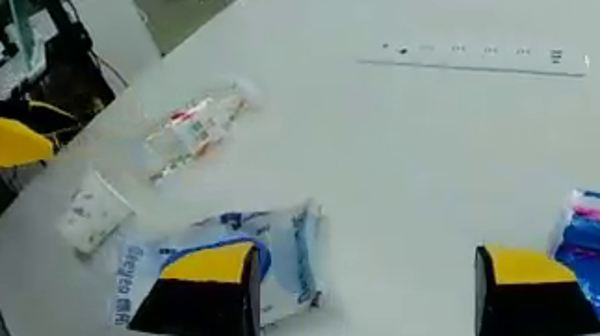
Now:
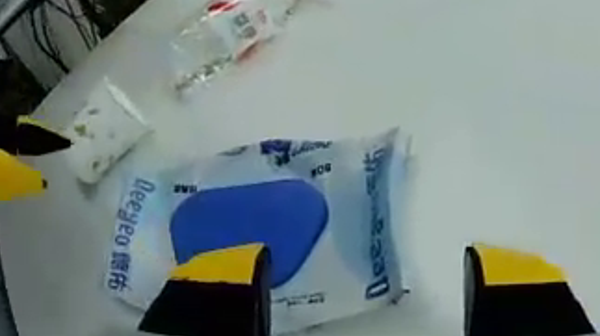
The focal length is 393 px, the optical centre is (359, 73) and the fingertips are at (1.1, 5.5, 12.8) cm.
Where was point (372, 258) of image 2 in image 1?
[299, 280]
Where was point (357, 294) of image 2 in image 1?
[291, 302]
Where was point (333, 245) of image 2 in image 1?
[274, 277]
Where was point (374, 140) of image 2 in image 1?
[297, 207]
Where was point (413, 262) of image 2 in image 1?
[328, 283]
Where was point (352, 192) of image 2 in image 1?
[284, 242]
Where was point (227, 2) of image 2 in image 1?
[185, 113]
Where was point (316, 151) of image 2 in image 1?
[259, 218]
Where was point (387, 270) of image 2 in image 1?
[308, 285]
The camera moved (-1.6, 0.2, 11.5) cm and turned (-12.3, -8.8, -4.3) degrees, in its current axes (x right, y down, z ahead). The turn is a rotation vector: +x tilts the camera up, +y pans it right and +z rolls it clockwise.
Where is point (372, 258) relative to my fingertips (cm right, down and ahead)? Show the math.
Match in image 1: (299, 280)
Lens distortion: too large to triangulate
Depth ≈ 17.3 cm
Right of the camera ≈ 0.6 cm
Down from the camera ≈ 8.9 cm
Offset = (right, down, depth) − fingertips = (0.6, 8.9, 17.3) − (1.1, 5.5, 12.8) = (-0.5, 3.4, 4.5) cm
If I closed now, would that point be between the fingertips? no
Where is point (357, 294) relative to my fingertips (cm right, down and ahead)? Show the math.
Match in image 1: (291, 302)
Lens distortion: too large to triangulate
Depth ≈ 16.3 cm
Right of the camera ≈ -0.1 cm
Down from the camera ≈ 10.4 cm
Offset = (right, down, depth) − fingertips = (-0.1, 10.4, 16.3) − (1.1, 5.5, 12.8) = (-1.2, 4.9, 3.5) cm
If I closed now, would that point be between the fingertips? no
